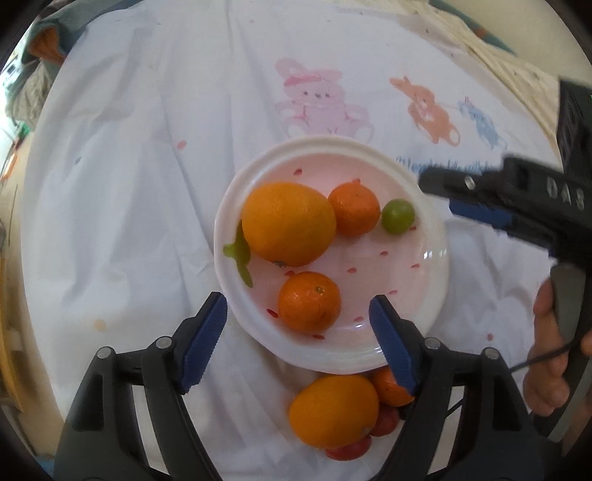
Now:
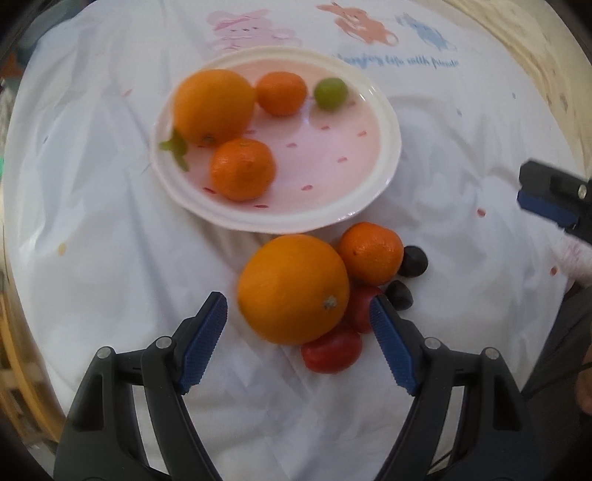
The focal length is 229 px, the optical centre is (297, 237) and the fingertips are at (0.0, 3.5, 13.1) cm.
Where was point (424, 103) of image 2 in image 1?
[471, 227]
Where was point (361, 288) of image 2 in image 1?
[384, 407]
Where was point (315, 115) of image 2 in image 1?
[378, 237]
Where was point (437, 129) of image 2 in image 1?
[476, 257]
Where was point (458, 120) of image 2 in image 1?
[495, 244]
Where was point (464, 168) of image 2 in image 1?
[488, 296]
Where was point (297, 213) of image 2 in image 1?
[347, 349]
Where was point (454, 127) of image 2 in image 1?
[490, 253]
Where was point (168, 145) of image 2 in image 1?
[231, 250]
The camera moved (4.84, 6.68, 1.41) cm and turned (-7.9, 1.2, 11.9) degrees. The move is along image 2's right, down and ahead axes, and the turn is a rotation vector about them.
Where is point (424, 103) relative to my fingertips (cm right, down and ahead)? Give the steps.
Same point in image 1: (471, 227)
Lens distortion: too large to triangulate
Depth by eye ≈ 19.3 cm
Right of the camera ≈ 14.1 cm
Down from the camera ≈ -14.9 cm
Offset = (right, down, depth) − fingertips = (14.1, -14.9, 19.3) − (0.0, 3.5, 13.1) = (14.1, -18.4, 6.2) cm
Would closing now pinch that exact spot? no
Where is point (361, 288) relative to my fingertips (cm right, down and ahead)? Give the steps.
Same point in image 1: (384, 407)
Lens distortion: too large to triangulate
Depth by eye ≈ 13.8 cm
Right of the camera ≈ 4.0 cm
Down from the camera ≈ 3.2 cm
Offset = (right, down, depth) − fingertips = (4.0, 3.2, 13.8) − (0.0, 3.5, 13.1) = (4.0, -0.3, 0.7) cm
Would closing now pinch that exact spot? maybe
